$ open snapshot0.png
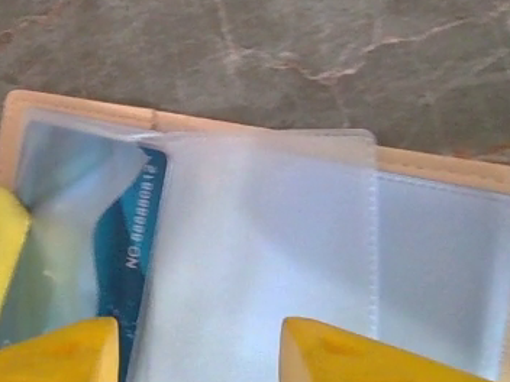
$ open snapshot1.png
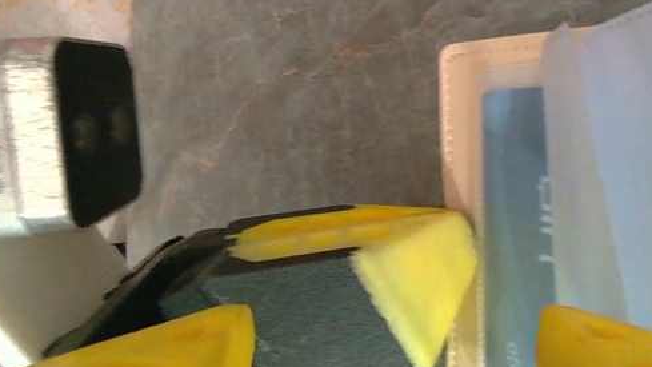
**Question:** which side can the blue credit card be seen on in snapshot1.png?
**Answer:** Right.

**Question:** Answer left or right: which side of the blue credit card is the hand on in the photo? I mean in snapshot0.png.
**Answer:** Right.

